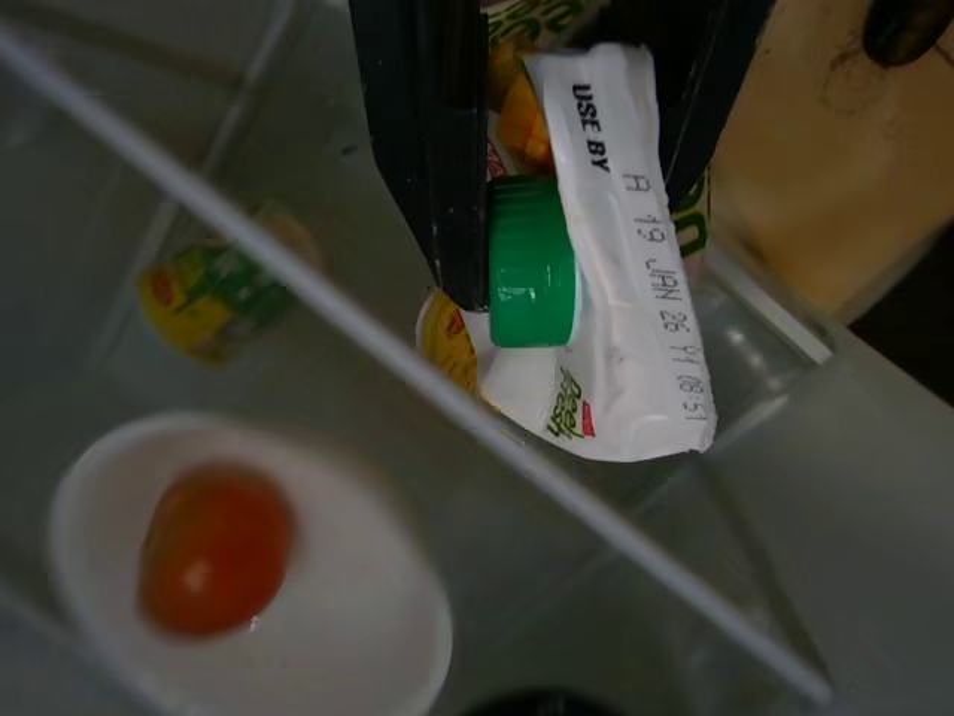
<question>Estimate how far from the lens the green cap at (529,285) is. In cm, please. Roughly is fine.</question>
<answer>I'd estimate 8 cm.</answer>
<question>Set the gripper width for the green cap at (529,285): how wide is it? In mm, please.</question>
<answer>Around 12 mm, I'd say.</answer>
